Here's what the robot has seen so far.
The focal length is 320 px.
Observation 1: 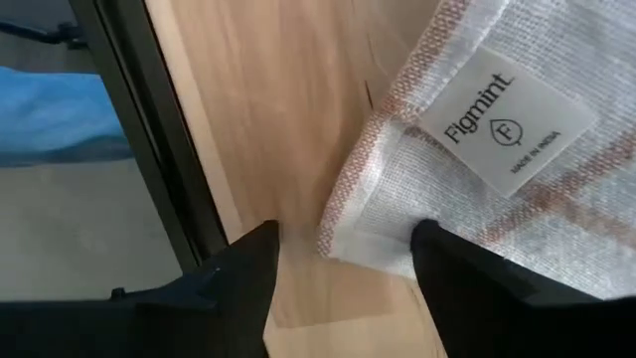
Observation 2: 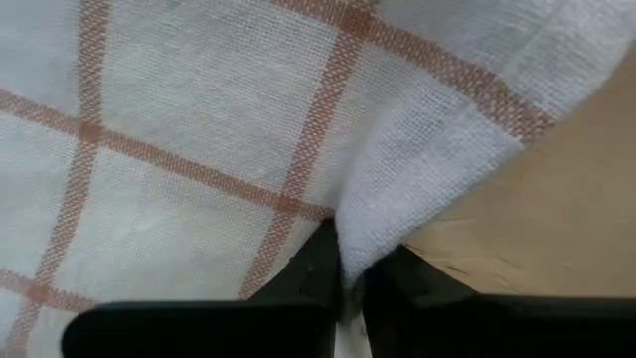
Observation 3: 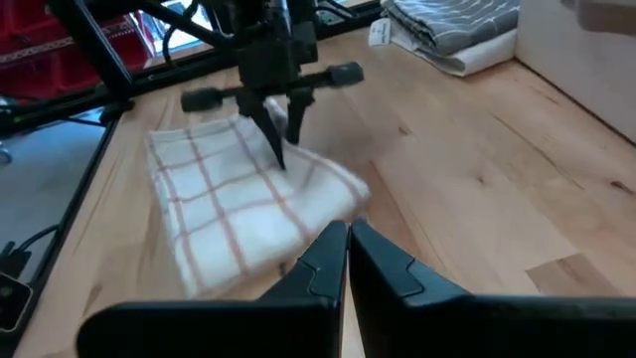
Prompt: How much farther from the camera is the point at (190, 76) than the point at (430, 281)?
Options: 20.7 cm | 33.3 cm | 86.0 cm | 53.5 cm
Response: 53.5 cm

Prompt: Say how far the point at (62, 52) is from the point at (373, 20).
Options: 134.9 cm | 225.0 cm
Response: 225.0 cm

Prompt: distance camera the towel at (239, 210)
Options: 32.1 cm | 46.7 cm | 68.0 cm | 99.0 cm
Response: 32.1 cm

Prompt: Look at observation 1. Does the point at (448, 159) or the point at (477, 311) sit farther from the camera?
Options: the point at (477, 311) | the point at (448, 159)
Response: the point at (448, 159)

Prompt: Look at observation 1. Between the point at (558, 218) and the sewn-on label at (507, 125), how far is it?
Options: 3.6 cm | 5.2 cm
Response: 3.6 cm

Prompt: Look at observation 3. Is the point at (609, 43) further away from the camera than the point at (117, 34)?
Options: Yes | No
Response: No

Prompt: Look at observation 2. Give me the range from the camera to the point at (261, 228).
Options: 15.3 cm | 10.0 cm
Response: 10.0 cm

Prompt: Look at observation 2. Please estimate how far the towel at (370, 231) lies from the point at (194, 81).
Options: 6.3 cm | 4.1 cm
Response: 6.3 cm

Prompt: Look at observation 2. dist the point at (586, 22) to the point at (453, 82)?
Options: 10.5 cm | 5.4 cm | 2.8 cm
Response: 2.8 cm

